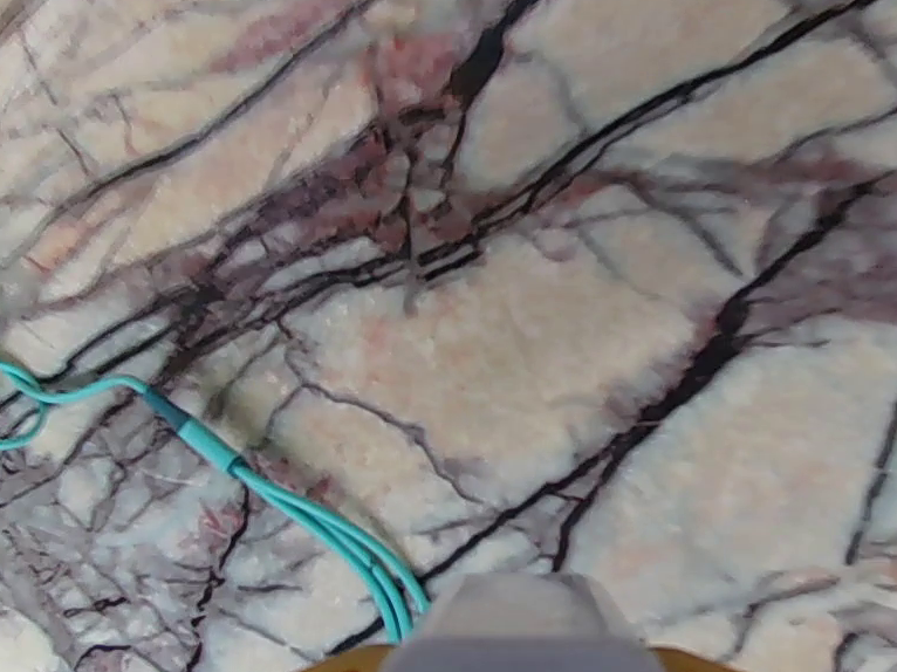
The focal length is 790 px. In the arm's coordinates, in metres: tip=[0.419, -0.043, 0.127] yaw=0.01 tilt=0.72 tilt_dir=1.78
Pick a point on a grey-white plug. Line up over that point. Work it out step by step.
Grey-white plug: at (514, 623)
Going straight down, the gripper lands at: (545, 623)
Gap right in the picture ≈ 0.000 m
Gap up in the picture ≈ 0.005 m
Picture right, in the arm's axes = (cos(yaw), sin(yaw)) = (cos(0.01), sin(0.01)) = (1.000, 0.010)
Picture up, in the arm's axes = (-sin(yaw), cos(yaw)) = (-0.010, 1.000)
Move = gap right × picture right + gap up × picture up = 0.000 × (1.000, 0.010) + 0.005 × (-0.010, 1.000) = (0.000, 0.005) m
Target = tip + move = (0.419, -0.043) + (0.000, 0.005) = (0.419, -0.038) m
Distance to move = √(0.000² + 0.005²) = 0.005 m
Lined up to begin with (within 0.02 m)? 0.005 < 0.02, so yes
